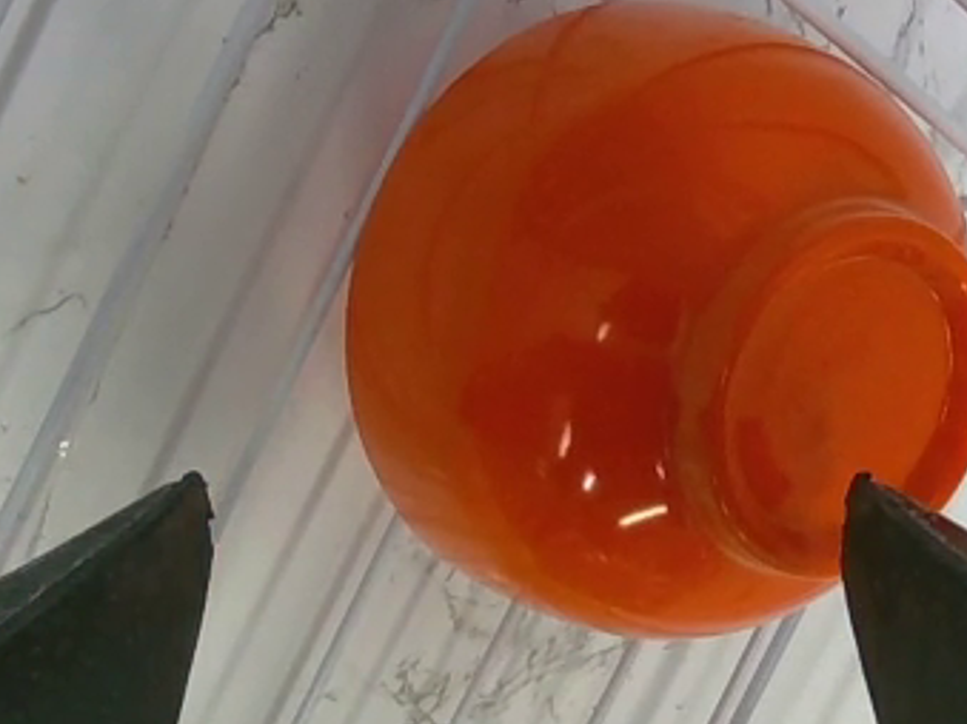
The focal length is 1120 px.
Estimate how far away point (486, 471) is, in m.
0.15
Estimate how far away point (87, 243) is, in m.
0.18
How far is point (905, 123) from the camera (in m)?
0.17
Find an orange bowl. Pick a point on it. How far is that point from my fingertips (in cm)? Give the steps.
Where the fingertips would meet: at (522, 512), depth ≈ 14.9 cm
Orange bowl: at (671, 297), depth ≈ 14.3 cm
Ahead = object depth - fingertip depth = 14.3 - 14.9 = -0.6 cm
Right of the fingertips ≈ 1.9 cm
Down from the fingertips ≈ -2.8 cm
Straight-line distance = sqrt(ahead^2 + right^2 + down^2) = sqrt((-0.6)^2 + 1.9^2 + (-2.8)^2) = 3.4 cm
